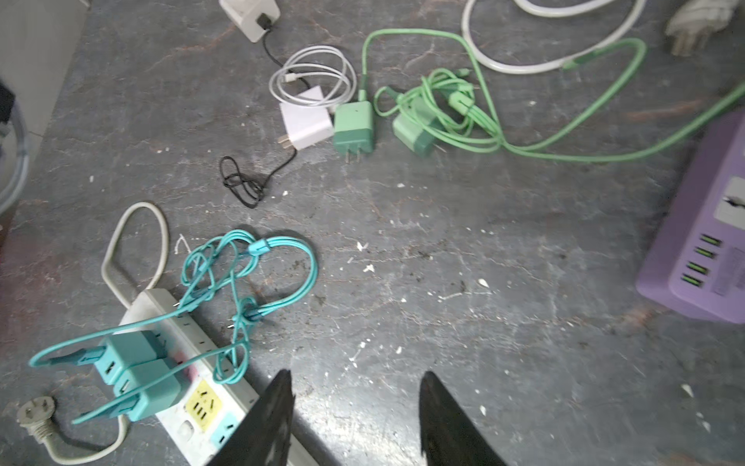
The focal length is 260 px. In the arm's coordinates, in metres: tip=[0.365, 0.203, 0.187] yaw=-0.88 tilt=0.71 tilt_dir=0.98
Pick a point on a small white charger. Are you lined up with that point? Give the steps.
Small white charger: at (307, 120)
Going straight down, the gripper lands at: (396, 323)
Offset right in the image: about -0.088 m
Offset up in the image: about 0.203 m
Image right, in the arm's axes = (cos(yaw), sin(yaw)) = (cos(-0.88), sin(-0.88)) = (0.637, -0.771)
Image up, in the arm's axes = (-sin(yaw), cos(yaw)) = (0.771, 0.637)
Move = offset right * image right + offset up * image up = -0.088 * (0.637, -0.771) + 0.203 * (0.771, 0.637) = (0.100, 0.197) m
Target = tip + move = (0.365, 0.203) + (0.100, 0.197) = (0.465, 0.400) m
Length of the move = sqrt(0.100^2 + 0.197^2) = 0.221 m
Lined up (within 0.02 m)? 0.221 >= 0.02, so no
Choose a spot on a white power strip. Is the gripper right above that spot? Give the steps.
White power strip: at (202, 403)
Going straight down, the gripper lands at: (396, 323)
Offset right in the image: about -0.196 m
Offset up in the image: about -0.074 m
Image right, in the arm's axes = (cos(yaw), sin(yaw)) = (cos(-0.88), sin(-0.88)) = (0.637, -0.771)
Image up, in the arm's axes = (-sin(yaw), cos(yaw)) = (0.771, 0.637)
Move = offset right * image right + offset up * image up = -0.196 * (0.637, -0.771) + (-0.074) * (0.771, 0.637) = (-0.182, 0.104) m
Target = tip + move = (0.365, 0.203) + (-0.182, 0.104) = (0.183, 0.307) m
Length of the move = sqrt((-0.182)^2 + 0.104^2) = 0.210 m
Lined up (within 0.02 m)? 0.210 >= 0.02, so no
